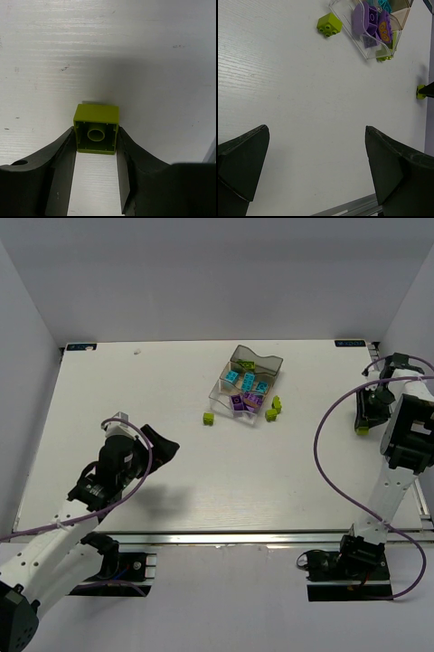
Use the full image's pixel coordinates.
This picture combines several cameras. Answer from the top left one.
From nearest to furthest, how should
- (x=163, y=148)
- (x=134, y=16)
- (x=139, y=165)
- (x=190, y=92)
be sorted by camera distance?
(x=139, y=165), (x=134, y=16), (x=190, y=92), (x=163, y=148)

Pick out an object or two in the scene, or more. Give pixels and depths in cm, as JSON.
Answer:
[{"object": "lime green lego", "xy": [96, 128], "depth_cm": 12.5}]

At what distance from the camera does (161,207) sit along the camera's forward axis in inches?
1.86

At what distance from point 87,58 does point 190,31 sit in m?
0.07

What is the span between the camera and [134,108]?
14.2 centimetres

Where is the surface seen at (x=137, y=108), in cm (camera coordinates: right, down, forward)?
(2.4, 0.1, 14.2)

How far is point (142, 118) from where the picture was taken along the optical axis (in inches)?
5.80

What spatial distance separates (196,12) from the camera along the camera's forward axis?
0.325 ft

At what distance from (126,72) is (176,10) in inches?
1.82

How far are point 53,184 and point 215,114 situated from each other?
0.423 ft

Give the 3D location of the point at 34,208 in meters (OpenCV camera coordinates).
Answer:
(-0.028, 0.039, 0.066)

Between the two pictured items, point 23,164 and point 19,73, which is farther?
point 19,73

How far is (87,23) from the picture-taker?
107 millimetres

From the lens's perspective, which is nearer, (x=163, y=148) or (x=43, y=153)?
(x=43, y=153)

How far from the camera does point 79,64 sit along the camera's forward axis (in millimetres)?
123

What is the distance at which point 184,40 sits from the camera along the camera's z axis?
10.8 centimetres

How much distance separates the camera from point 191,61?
116 millimetres

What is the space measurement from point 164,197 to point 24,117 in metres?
0.14
